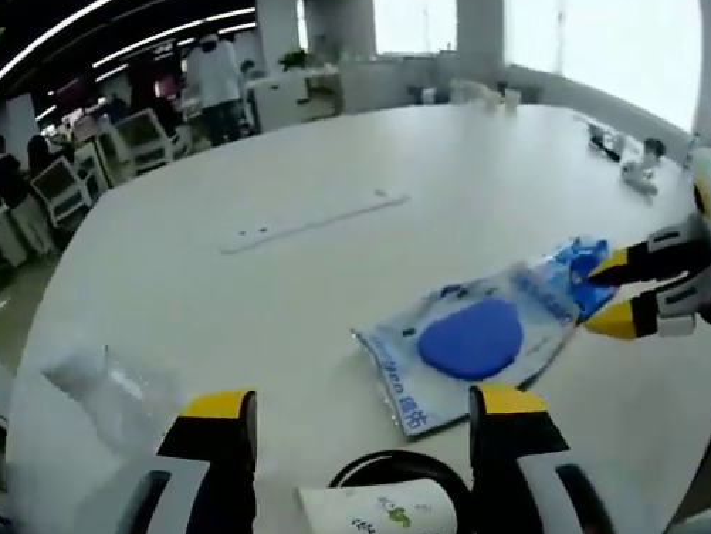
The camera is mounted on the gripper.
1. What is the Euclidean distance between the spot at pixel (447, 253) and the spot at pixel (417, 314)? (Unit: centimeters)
Looks like 11.4 centimeters.
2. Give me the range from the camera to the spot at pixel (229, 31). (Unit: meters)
Depth: 3.791 meters.
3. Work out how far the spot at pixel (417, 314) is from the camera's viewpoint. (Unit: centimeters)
Maybe 28.8 centimeters.
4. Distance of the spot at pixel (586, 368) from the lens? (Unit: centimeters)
Looks like 22.2 centimeters.
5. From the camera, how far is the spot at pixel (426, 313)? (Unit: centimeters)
Looks like 29.1 centimeters.
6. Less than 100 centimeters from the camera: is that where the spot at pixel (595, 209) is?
Yep
